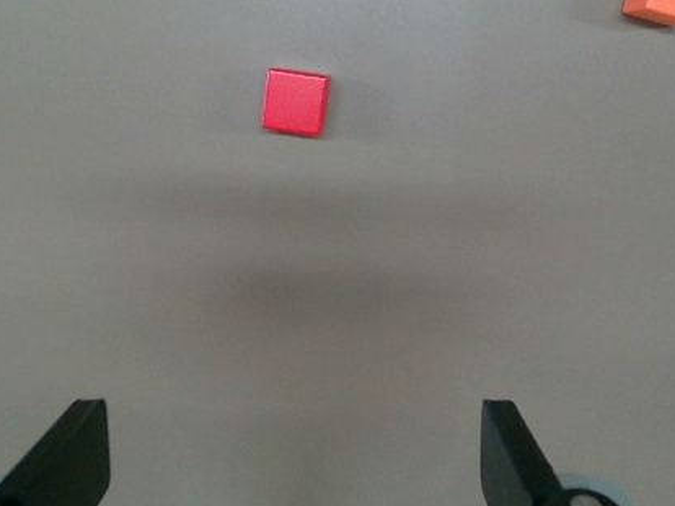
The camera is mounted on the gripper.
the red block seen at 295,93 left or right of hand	Left.
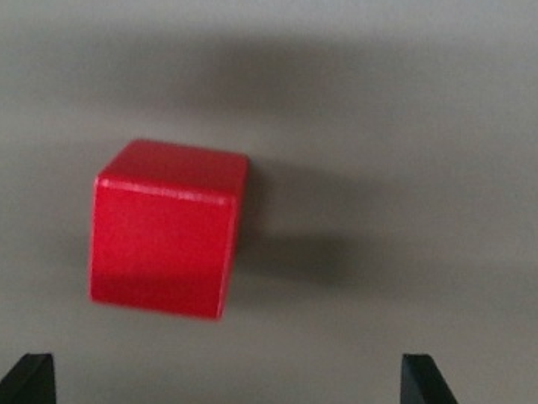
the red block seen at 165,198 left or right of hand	Left.
